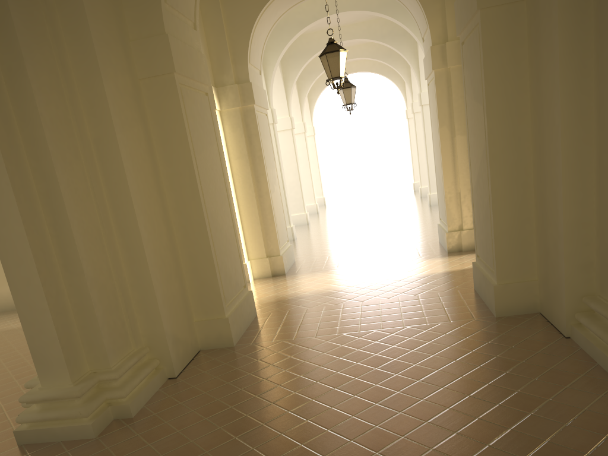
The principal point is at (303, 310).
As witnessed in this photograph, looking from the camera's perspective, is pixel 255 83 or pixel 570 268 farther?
pixel 255 83

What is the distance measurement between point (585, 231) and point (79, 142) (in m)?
5.36

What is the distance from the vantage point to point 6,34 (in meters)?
4.75

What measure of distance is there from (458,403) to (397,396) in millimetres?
584

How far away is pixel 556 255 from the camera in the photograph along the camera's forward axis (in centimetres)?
566

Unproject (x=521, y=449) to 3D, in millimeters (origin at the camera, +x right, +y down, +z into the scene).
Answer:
(1604, 1026, 3843)

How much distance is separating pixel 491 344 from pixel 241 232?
6657 mm

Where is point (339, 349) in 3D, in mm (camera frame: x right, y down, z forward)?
(446, 478, 6463)

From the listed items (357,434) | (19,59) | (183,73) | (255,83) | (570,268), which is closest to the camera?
(357,434)

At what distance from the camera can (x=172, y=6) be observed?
21.2 ft

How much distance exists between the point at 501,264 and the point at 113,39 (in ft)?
17.3

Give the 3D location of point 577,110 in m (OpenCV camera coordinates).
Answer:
(2.64, -1.93, 5.02)

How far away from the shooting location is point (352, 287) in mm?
9371

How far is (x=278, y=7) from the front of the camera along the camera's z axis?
10.7 metres

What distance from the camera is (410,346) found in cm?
618

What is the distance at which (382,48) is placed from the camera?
21.6 m

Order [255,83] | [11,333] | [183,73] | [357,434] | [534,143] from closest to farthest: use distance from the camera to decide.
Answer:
[357,434] < [534,143] < [183,73] < [11,333] < [255,83]

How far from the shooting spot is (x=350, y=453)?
164 inches

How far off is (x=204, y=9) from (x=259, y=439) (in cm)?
903

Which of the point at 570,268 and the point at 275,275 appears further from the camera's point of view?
the point at 275,275

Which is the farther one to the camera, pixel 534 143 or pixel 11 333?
pixel 11 333

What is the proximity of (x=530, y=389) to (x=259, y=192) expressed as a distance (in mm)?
7785

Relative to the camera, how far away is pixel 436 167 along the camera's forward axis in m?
11.6
